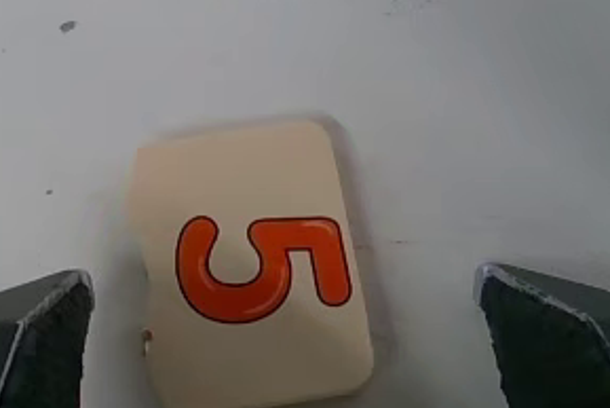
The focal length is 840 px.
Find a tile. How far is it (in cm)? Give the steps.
Pixel: (258, 324)
Edges: (223, 132), (267, 406)
Apparent span = sqrt((267 - 223)^2 + (406 - 132)^2) = 278 px
Real span ≈ 3.7 cm
Distance = focal length * real span / apparent span = 840 * 3.7 / 278 = 11.2 cm
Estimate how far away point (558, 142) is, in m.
0.112
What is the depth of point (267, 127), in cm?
11.5
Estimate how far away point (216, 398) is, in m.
0.104
